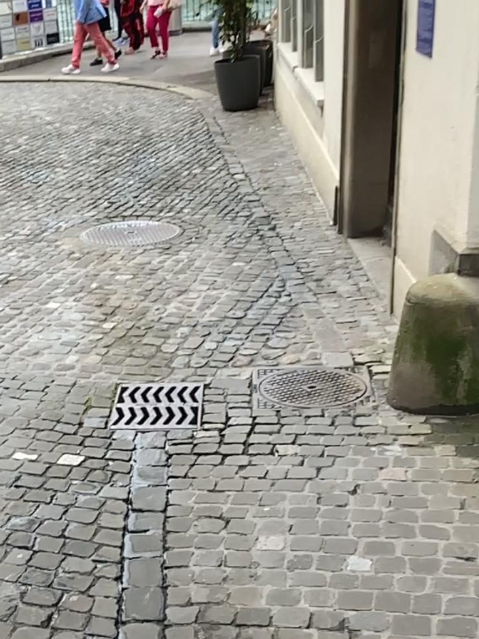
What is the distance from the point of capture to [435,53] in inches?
184

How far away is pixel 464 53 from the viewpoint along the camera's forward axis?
422 centimetres

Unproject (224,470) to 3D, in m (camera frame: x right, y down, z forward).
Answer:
(-0.05, 0.54, 3.71)

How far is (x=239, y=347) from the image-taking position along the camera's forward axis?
500 cm

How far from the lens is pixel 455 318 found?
4.09 metres

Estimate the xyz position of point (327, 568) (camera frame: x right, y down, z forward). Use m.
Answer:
(0.26, 0.72, 3.01)

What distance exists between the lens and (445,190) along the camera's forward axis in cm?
464

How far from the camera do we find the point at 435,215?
186 inches

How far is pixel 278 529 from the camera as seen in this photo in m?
3.27

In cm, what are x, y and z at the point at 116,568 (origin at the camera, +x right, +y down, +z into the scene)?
(-36, 74, 305)

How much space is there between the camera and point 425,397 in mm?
4127

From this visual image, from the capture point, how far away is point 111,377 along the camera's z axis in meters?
4.64
